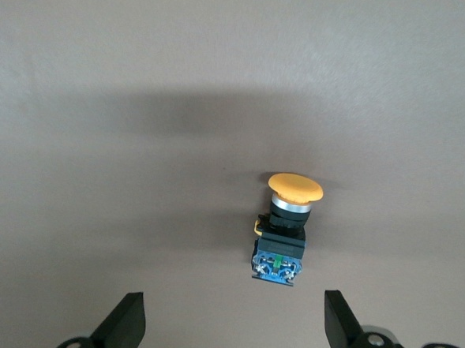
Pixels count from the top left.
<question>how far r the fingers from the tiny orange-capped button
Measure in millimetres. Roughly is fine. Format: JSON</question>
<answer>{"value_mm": 83}</answer>
